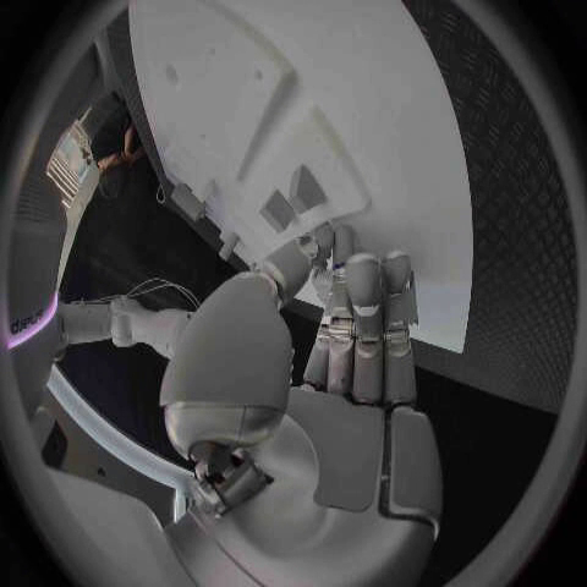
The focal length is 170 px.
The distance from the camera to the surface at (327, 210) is 0.104 m.
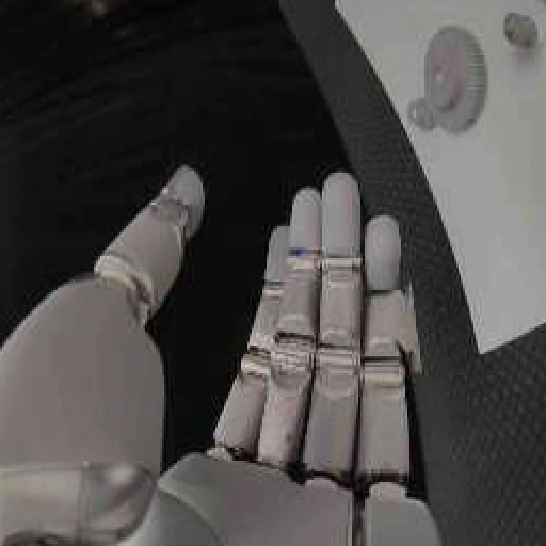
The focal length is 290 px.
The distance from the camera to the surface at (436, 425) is 0.279 m.
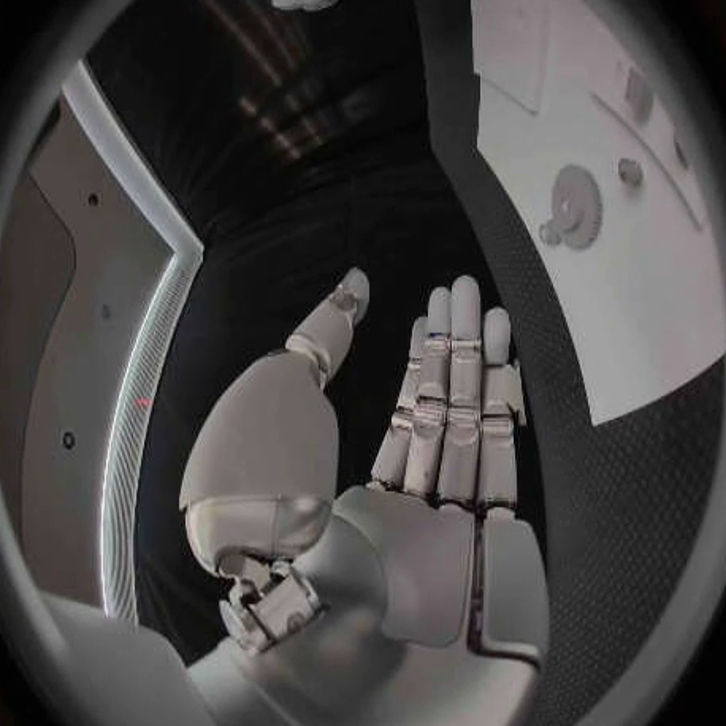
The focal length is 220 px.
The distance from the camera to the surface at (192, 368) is 1.024 m.
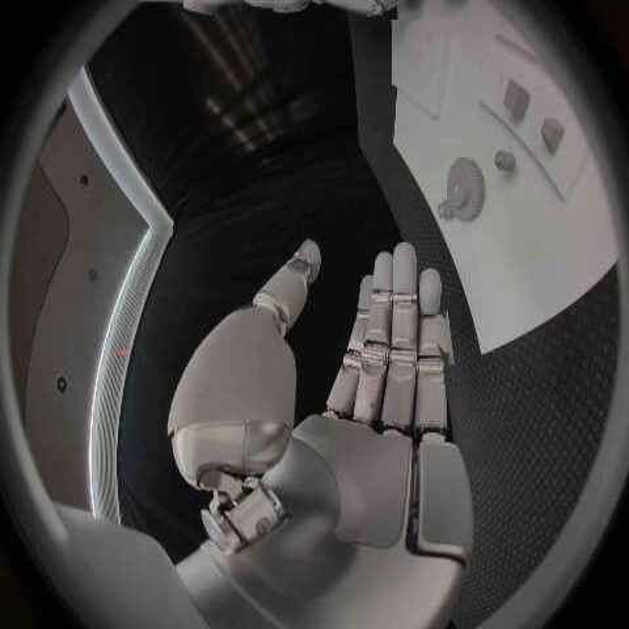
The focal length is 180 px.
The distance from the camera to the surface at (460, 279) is 0.211 m.
